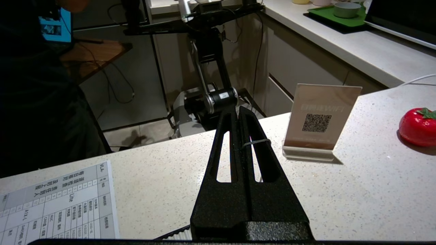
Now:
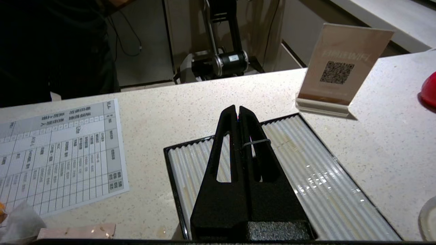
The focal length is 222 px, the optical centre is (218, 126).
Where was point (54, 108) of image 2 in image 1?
[48, 175]
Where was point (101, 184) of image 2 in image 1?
out of view
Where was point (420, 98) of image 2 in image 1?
[399, 136]
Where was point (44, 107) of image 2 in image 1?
[38, 175]
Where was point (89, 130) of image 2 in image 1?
[82, 197]
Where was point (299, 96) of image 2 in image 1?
[286, 144]
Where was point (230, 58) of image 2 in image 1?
[220, 95]
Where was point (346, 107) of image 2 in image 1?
[331, 151]
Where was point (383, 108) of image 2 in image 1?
[366, 148]
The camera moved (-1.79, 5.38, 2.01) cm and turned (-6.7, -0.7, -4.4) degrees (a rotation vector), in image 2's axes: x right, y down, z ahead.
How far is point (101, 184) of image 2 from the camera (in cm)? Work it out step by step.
Match in image 1: out of view, so can't triangulate
Estimated depth ≈ 31.5 cm
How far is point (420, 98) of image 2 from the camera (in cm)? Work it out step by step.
Match in image 1: (399, 136)
Lens distortion: small
With the camera's turn undone = (399, 136) rotated by (6.7, 0.7, 4.4) degrees = (403, 124)
Disparity in y = 124 − 98 = 26 px
Pixels from centre = 124 − 126 = -2 px
Depth = (focal length × move down − pixels from centre × move ahead) / disparity = (222 × 5.38 − (-2) × 2.01) / 26 = (1194.36 − (-4.02)) / 26 = 1198.38 / 26 = 46.1 cm
